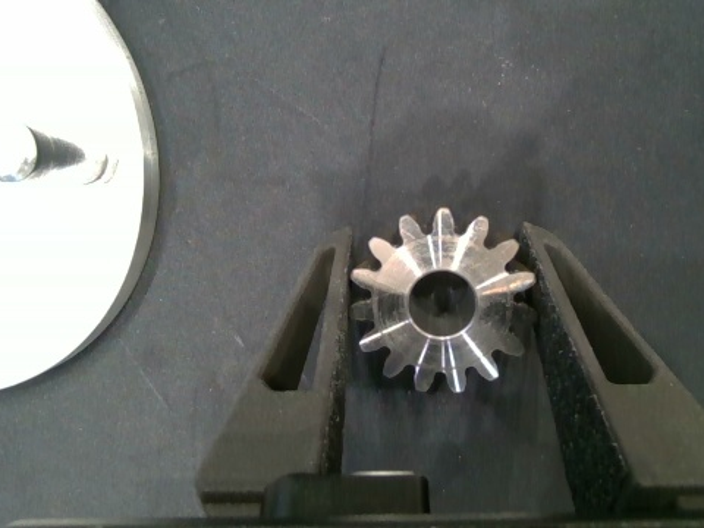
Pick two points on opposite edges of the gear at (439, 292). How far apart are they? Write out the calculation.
True size ≈ 4.2 cm
Edges: (425, 390), (451, 216)
Size in the image = √((451 − 425)² + (390 − 216)²) = 176 px
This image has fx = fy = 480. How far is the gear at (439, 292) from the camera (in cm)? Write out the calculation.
Depth = focal length × true size ÷ size in the image = 480 × 4.2 ÷ 176 = 11.5 cm
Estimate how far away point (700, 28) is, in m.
0.12
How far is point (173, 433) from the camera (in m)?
0.15
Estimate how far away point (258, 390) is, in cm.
7.5
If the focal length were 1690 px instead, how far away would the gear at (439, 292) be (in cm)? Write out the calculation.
Depth = focal length × true size ÷ size in the image = 1690 × 4.2 ÷ 176 = 40.3 cm
